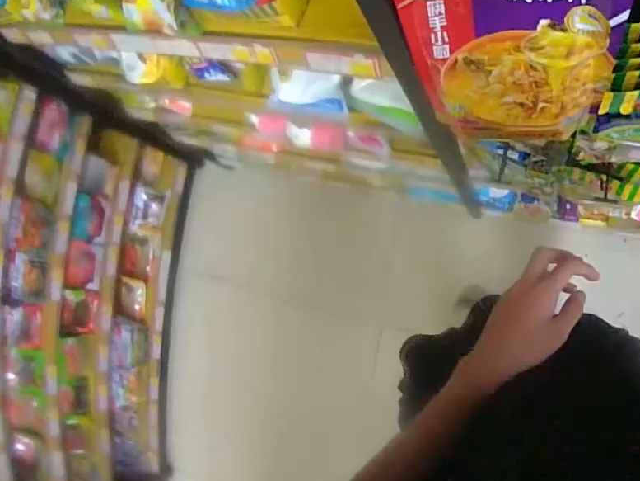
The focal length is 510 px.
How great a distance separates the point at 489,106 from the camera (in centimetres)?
44.5

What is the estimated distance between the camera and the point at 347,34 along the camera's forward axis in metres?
0.52

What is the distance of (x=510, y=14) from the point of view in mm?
349

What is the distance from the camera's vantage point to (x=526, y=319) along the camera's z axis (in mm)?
452

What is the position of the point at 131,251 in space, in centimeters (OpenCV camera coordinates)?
(-66.6, 6.2, 167.5)

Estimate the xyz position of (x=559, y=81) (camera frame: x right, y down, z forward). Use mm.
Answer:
(208, -140, 394)

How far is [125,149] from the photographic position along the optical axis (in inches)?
57.48

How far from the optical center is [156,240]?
171.6 centimetres

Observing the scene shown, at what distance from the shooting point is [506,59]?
39.5 cm

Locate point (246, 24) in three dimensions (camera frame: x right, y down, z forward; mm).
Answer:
(-100, -241, 555)

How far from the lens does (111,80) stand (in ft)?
3.39

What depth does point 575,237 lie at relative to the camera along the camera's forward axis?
1363 millimetres
